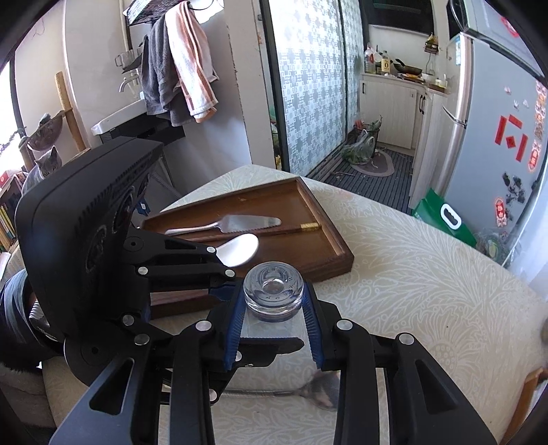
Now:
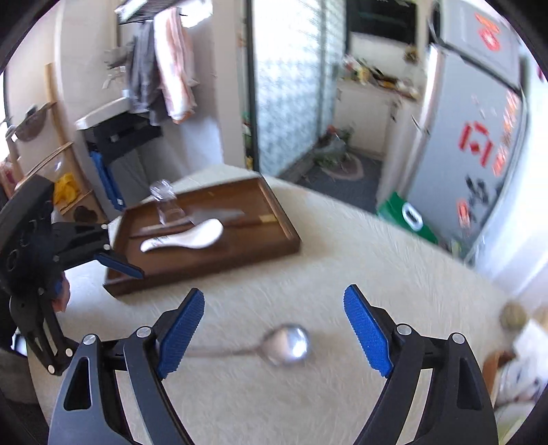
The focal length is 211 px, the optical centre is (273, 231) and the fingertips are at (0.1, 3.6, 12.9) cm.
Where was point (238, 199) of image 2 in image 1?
[274, 204]
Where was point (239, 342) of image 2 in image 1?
[281, 382]
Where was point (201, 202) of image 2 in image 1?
[233, 208]
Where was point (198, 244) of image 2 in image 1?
[230, 261]
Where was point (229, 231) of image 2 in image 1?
[267, 243]
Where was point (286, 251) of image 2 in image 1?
[337, 271]
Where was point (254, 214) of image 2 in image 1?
[294, 221]
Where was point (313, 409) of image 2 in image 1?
out of view
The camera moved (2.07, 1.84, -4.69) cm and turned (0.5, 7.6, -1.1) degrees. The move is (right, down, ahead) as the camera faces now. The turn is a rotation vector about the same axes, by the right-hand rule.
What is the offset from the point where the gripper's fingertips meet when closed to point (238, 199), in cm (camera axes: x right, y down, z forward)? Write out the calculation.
In image 1: (274, 204)
Lens distortion: small
Corrected for the turn = (274, 204) rotated by (-0.5, -7.6, 1.1) degrees = (246, 205)
Parallax in x = 246 - 238 = 8 px, too small to triangulate
Depth by eye ≈ 35.6 cm
Right of the camera = (x - centre x) × depth / focal length = (238 - 273) × 35.6 / 211 = -5.9 cm
Down from the camera = (y - centre y) × depth / focal length = (199 - 231) × 35.6 / 211 = -5.4 cm
From the fingertips = (right, down, depth) - fingertips = (-5.9, -5.4, 35.6) - (0.1, 3.6, 12.9) = (-6.0, -9.0, 22.7) cm
Between the fingers? no
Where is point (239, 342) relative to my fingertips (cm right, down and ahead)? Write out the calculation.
In image 1: (281, 382)
Lens distortion: too large to triangulate
Depth by eye ≈ 19.7 cm
Right of the camera ≈ -3.6 cm
Down from the camera ≈ 11.6 cm
From the fingertips = (right, down, depth) - fingertips = (-3.6, 11.6, 19.7) - (0.1, 3.6, 12.9) = (-3.7, 8.0, 6.8) cm
Between the fingers? no
